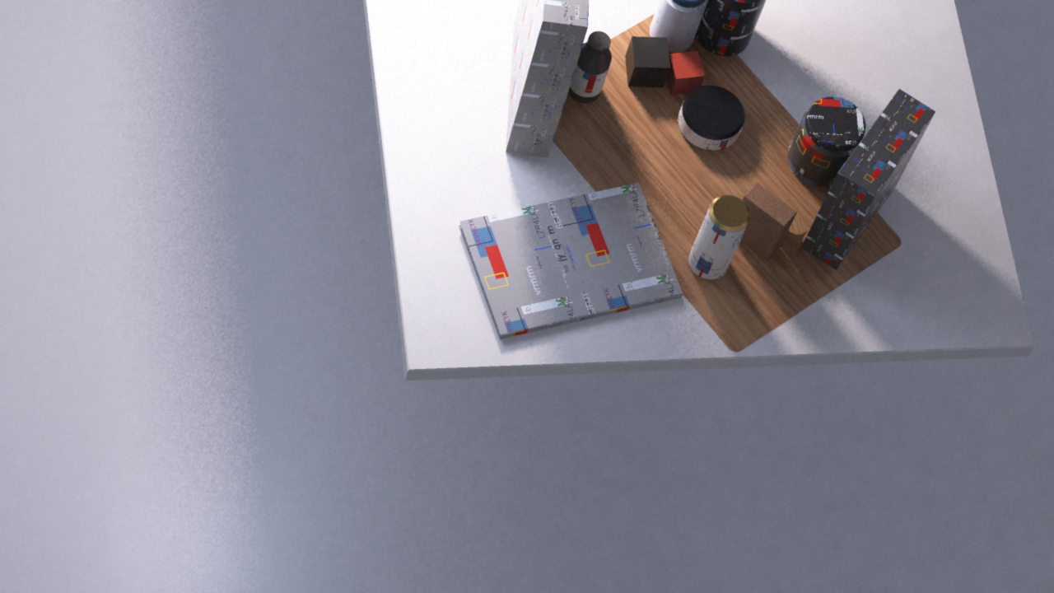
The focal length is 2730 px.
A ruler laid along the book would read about 0.25 meters.
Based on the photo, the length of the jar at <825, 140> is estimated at 0.12 meters.
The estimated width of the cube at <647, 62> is 0.06 meters.
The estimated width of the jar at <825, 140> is 0.08 meters.
